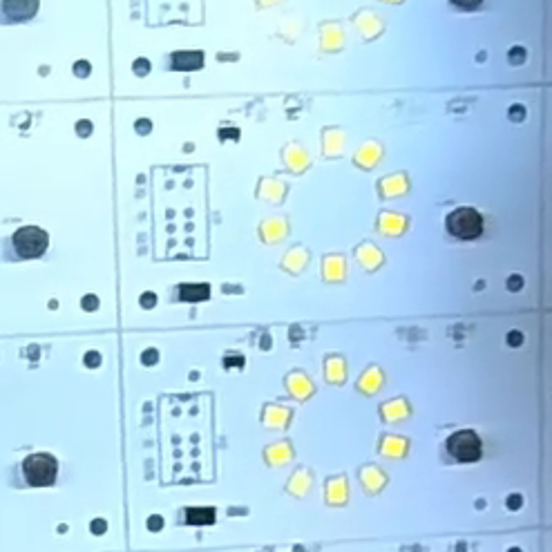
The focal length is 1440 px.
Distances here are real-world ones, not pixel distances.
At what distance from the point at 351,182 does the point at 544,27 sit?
1.33 inches

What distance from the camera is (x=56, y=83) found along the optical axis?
19.1 cm

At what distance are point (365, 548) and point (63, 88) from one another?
79 mm

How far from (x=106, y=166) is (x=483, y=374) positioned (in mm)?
62

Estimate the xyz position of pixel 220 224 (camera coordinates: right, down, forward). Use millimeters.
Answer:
(-8, -7, 198)

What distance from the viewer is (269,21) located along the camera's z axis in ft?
0.635

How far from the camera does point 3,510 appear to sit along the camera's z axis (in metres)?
0.200

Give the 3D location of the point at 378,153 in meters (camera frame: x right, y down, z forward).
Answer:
(0.014, -0.017, 0.199)

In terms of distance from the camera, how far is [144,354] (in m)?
0.200

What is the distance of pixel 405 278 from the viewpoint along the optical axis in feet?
0.668

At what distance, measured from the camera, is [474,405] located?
20.9 centimetres

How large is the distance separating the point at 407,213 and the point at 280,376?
29 millimetres

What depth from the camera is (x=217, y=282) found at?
19.9cm

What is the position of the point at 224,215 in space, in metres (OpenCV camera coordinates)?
(-0.007, -0.008, 0.198)

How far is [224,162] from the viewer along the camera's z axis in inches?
7.73

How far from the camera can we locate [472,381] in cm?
20.8

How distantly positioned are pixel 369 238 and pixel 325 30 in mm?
29
